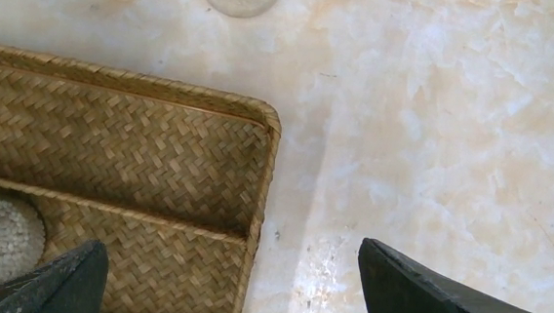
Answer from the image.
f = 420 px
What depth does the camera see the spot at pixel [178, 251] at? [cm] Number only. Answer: 30.7
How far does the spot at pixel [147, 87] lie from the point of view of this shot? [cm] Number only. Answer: 28.4
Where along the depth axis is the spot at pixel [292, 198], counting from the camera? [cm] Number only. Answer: 32.2
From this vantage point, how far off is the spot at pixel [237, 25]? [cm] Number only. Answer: 33.2
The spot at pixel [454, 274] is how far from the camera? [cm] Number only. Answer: 32.8
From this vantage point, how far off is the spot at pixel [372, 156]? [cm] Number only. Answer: 33.2
